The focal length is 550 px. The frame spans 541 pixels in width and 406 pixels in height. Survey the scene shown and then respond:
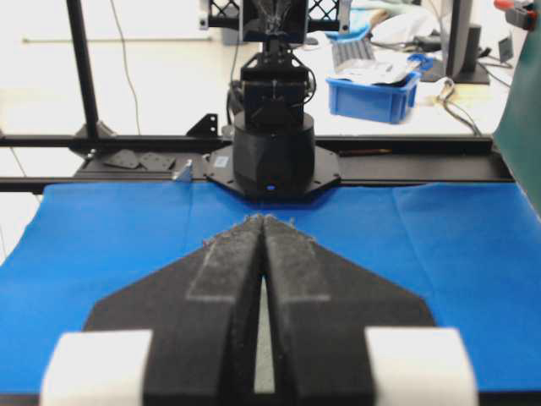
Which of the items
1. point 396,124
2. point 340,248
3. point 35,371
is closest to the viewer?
point 35,371

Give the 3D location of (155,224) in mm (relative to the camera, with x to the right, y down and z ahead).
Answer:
(-146, 18, 720)

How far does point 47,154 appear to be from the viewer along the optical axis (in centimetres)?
95.3

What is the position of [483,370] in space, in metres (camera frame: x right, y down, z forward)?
(0.197, 0.146, 0.502)

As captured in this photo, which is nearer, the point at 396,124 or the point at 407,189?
the point at 407,189

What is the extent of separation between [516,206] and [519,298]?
21.3 cm

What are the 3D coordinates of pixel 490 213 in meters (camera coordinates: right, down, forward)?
(0.307, 0.003, 0.754)

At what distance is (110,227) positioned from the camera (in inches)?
28.02

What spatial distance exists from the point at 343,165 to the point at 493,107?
1.649 ft

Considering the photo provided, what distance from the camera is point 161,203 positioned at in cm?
76.6

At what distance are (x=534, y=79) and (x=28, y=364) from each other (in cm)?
74.1

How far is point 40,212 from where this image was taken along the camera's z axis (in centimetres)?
74.6

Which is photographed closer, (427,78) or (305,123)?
(305,123)

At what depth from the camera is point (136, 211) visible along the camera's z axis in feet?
2.453

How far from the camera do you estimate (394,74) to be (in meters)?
1.159

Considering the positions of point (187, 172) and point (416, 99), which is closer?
point (187, 172)

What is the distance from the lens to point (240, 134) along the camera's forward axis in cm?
77.3

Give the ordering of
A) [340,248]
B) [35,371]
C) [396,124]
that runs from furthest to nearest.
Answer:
[396,124] > [340,248] > [35,371]

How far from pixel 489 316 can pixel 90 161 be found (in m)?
0.644

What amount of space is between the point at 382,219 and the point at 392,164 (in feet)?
0.614

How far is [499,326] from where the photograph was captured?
556 mm

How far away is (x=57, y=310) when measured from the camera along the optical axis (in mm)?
571

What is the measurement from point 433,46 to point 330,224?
1125 millimetres
